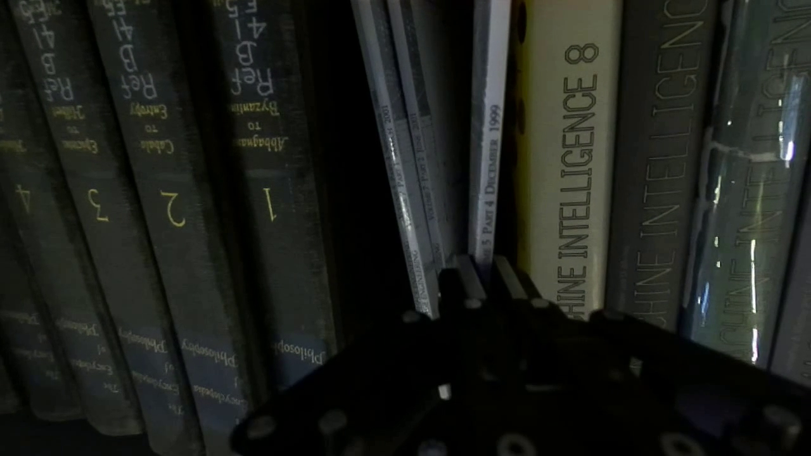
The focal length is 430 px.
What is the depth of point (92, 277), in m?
0.24
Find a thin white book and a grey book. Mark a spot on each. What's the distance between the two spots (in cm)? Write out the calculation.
Thin white book: at (567, 52), depth ≈ 20.0 cm
Grey book: at (756, 149), depth ≈ 19.6 cm
Gap across the image ≈ 9.5 cm
Depth gap = 20.0 - 19.6 = 0.4 cm
Distance = sqrt(gap across the image^2 + depth gap^2) = sqrt(9.5^2 + 0.4^2) = 9.5 cm
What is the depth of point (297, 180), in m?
0.19
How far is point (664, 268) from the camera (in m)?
0.23
